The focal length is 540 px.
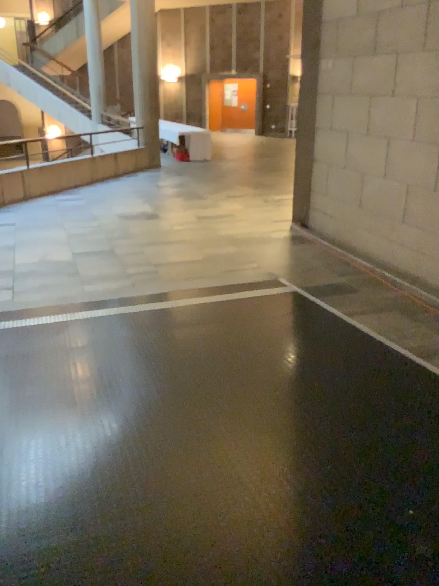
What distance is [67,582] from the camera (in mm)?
1788

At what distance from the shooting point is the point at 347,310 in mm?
4453

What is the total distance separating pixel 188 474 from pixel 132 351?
4.53 feet

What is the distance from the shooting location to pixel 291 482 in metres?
2.26

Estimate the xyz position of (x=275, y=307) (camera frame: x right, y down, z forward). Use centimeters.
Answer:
(46, 12, 436)

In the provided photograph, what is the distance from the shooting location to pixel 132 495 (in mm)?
2210

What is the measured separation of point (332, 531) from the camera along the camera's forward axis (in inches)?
78.4

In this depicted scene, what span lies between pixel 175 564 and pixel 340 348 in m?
2.06

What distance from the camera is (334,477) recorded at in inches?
90.1

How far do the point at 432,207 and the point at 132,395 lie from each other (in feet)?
10.9

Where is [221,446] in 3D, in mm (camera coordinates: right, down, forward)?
(11, 714, 2522)

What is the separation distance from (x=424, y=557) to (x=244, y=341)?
6.58 ft

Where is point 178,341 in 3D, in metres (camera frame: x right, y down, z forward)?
(-0.28, 0.33, 3.74)

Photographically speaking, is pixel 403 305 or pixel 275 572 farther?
pixel 403 305

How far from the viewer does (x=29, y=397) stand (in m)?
3.00

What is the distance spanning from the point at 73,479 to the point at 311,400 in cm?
129

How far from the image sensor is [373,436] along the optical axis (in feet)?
8.45

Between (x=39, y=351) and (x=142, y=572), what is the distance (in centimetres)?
211

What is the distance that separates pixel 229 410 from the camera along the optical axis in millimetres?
2836
